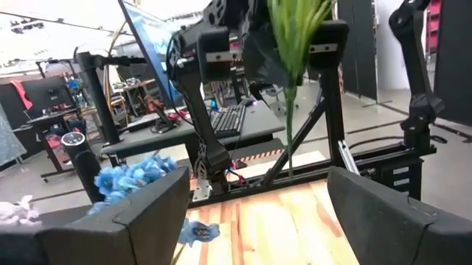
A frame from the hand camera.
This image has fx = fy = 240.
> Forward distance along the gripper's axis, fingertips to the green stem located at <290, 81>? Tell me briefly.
Approx. 5.7 inches.
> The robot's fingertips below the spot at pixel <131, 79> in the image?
Yes.
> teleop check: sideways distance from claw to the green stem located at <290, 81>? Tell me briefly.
Looks like 1.6 inches to the right.
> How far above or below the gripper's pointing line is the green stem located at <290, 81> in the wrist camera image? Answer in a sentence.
Move 1.0 inches up.
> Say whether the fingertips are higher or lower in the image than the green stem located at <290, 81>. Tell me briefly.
The fingertips are lower in the image.
